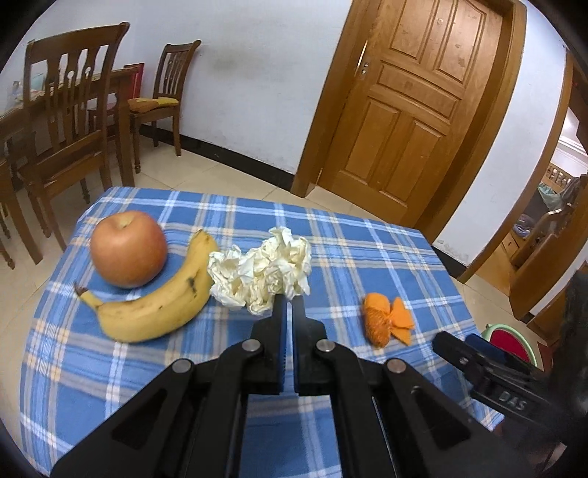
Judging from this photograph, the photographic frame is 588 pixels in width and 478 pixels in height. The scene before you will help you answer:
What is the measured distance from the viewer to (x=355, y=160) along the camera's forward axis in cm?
140.7

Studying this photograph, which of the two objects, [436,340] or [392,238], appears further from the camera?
[392,238]

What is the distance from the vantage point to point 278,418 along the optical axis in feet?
0.42

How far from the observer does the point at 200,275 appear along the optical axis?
6.69 inches

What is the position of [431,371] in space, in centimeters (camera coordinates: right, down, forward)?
(15.2, 13.9, 18.1)

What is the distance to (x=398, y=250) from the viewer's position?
1.081 ft

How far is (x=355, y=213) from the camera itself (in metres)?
1.47

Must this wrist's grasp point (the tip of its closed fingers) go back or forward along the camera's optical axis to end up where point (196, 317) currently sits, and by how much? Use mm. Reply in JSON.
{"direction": "forward", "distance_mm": 42}

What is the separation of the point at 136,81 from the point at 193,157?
965mm

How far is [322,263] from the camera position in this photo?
0.26 m

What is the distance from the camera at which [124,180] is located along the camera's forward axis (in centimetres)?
99.1

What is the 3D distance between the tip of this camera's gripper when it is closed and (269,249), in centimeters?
3.6

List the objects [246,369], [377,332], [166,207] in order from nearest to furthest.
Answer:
[246,369] < [377,332] < [166,207]

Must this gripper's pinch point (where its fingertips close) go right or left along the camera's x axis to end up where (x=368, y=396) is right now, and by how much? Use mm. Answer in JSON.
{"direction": "right", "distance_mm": 23}

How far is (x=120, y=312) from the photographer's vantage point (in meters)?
0.12

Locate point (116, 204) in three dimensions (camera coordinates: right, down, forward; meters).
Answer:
(-0.238, -0.053, 0.236)

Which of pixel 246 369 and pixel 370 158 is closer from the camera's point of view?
pixel 246 369

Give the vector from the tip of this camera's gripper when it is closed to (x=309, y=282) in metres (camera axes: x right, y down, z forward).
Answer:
(0.019, 0.006, 0.106)

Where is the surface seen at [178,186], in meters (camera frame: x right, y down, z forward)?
(-0.696, -0.347, 1.239)

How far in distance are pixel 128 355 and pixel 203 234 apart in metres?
0.13

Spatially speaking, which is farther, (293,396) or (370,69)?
(370,69)

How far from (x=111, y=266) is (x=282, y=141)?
4.368 ft

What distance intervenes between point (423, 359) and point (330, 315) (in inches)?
4.76

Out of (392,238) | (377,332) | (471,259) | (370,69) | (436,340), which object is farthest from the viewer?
(471,259)

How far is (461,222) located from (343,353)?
1.43m

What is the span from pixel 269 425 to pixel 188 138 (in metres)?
1.88

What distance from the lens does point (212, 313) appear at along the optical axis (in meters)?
0.18
